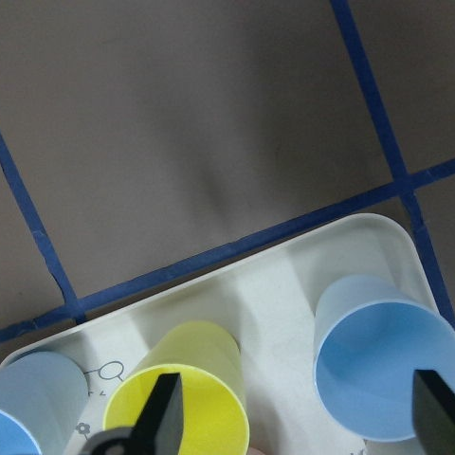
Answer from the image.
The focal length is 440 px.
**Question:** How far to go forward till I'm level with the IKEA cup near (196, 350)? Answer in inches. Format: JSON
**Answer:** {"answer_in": 3.3}

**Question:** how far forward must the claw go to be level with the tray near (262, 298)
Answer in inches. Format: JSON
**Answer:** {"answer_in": 5.6}

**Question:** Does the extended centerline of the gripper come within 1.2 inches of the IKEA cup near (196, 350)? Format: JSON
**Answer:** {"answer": false}

